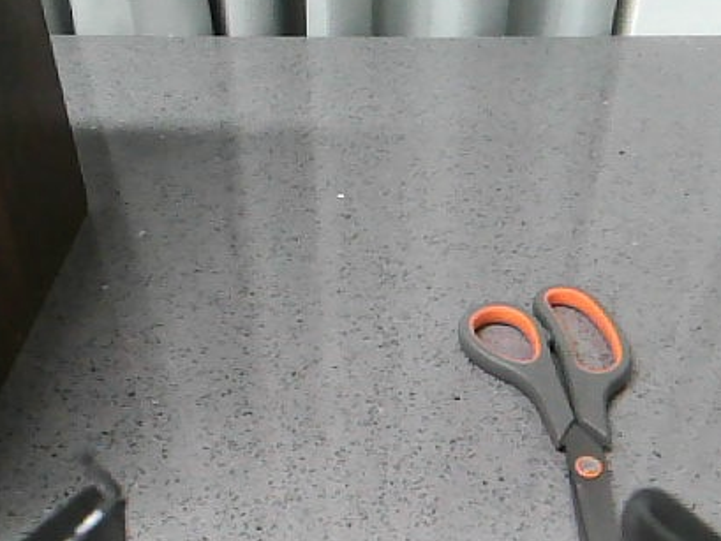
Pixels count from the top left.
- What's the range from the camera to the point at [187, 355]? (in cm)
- 41.4 centimetres, roughly.
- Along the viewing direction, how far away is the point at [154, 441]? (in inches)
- The camera is 14.6 inches from the point at [154, 441].
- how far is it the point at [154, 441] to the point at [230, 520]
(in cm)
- About 5.6 centimetres apart.
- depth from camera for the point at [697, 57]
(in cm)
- Roughly 68.4 centimetres.
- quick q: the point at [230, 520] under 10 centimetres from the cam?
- No.
